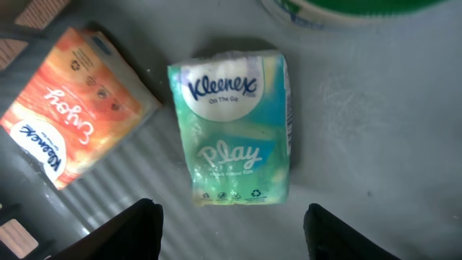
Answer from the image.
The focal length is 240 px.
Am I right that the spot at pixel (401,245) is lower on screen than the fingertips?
Yes.
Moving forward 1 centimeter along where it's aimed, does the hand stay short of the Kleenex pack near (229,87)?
Yes.
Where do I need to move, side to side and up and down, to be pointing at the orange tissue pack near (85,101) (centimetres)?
left 7.1 / up 3.5
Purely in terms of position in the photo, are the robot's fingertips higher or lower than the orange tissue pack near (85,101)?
Lower.
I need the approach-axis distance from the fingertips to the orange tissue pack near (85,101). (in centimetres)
3.8
